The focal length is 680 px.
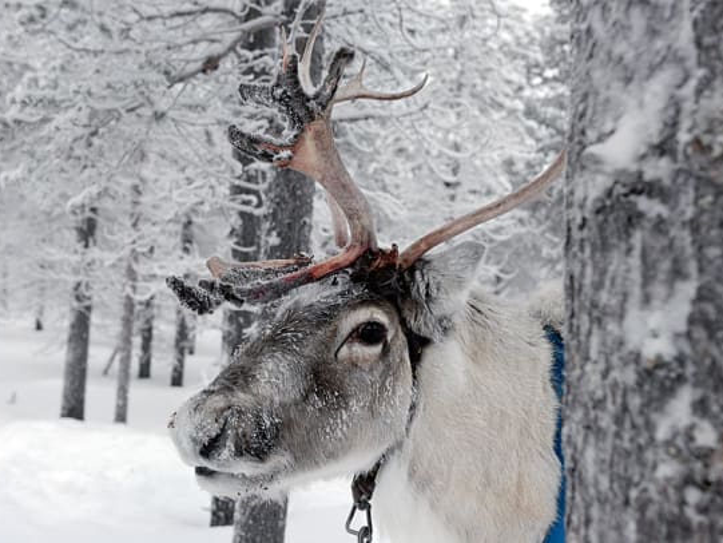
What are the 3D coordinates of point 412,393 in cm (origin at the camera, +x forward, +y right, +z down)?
(257, 19, 46)

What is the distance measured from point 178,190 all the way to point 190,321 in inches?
350

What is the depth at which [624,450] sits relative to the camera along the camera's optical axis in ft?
3.15

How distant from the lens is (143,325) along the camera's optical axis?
21849mm

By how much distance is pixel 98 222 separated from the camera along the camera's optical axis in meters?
16.5

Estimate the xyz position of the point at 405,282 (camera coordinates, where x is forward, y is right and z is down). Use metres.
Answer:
(2.68, 0.17, 0.04)

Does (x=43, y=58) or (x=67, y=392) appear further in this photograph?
(x=67, y=392)

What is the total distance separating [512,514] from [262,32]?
6.26 meters

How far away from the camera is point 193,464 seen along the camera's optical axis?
89.0 inches

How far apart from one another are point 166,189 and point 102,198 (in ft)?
14.6

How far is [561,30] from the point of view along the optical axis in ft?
53.7

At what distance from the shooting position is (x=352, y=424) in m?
2.49

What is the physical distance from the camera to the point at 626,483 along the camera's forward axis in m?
0.96

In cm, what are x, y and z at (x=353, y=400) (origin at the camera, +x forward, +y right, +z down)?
(248, -3, 47)

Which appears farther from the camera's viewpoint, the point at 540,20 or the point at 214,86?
the point at 540,20

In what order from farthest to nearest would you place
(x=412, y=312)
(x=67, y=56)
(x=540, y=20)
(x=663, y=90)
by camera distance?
(x=540, y=20)
(x=67, y=56)
(x=412, y=312)
(x=663, y=90)

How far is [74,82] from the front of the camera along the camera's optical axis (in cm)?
660

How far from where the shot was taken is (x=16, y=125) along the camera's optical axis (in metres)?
7.36

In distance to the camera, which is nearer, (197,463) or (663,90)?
(663,90)

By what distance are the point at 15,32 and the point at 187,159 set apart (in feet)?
8.00

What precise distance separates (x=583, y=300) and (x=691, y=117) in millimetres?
316

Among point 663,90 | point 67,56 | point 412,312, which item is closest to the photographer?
point 663,90

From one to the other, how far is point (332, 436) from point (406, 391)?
1.07ft
